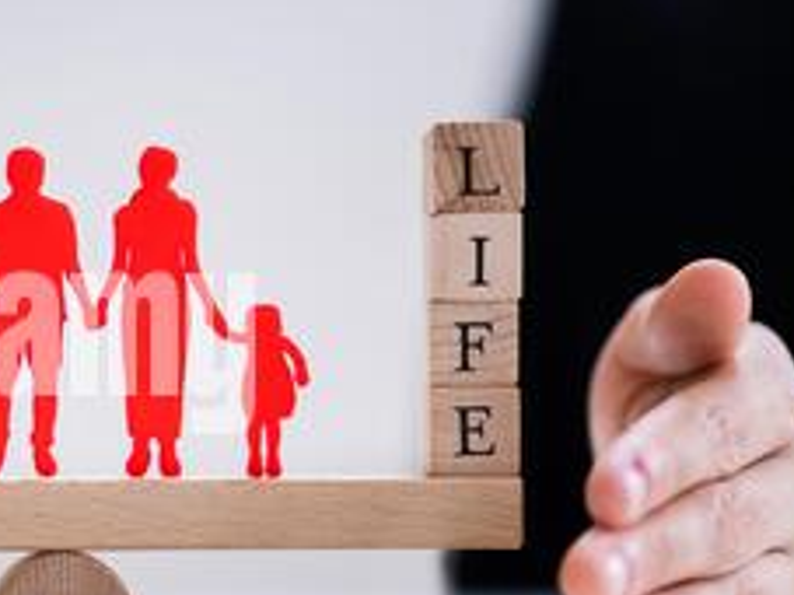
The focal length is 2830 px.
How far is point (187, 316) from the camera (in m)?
0.792
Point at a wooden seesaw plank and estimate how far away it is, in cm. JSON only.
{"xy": [89, 519], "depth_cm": 78.1}
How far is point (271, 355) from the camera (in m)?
0.792
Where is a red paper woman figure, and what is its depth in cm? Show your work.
Location: (155, 309)
Edges: (159, 148), (162, 474)
Size in pixels = √((162 - 159)² + (474 - 148)²) = 326 px
Real size ≈ 9.1 cm
Depth = focal length · real size / size in pixels = 2830 · 9.1 / 326 = 79.0 cm
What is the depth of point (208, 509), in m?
0.784
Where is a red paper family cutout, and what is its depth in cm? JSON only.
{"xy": [40, 323], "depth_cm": 78.7}
